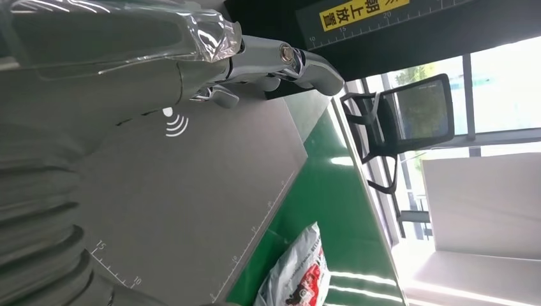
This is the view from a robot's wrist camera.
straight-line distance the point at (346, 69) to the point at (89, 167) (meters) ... 0.264
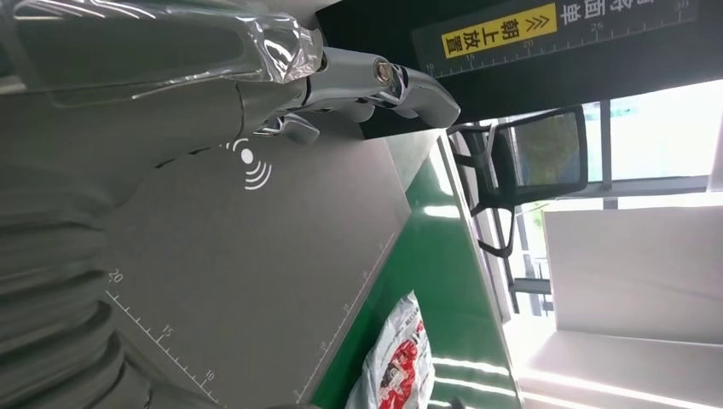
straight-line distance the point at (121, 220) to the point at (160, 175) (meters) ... 0.035
